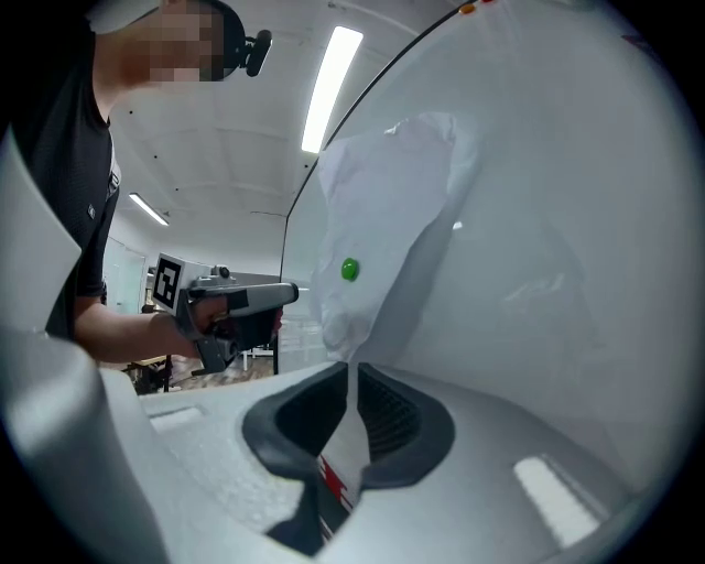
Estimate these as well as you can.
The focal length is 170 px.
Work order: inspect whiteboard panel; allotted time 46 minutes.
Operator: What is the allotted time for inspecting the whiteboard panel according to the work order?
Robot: 46 minutes
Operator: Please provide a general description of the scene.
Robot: A gripper with dark jaws is in front of a glossy white board, where a thin, wrinkled white sheet hangs with a round green object on it. To the left, a person in a dark shirt and a cap holds a handheld device bearing a black-and-white square marker. The setting is an indoor room with pale walls.
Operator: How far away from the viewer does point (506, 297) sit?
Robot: 3.2 in
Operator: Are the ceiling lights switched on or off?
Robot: The ceiling lights are switched on.
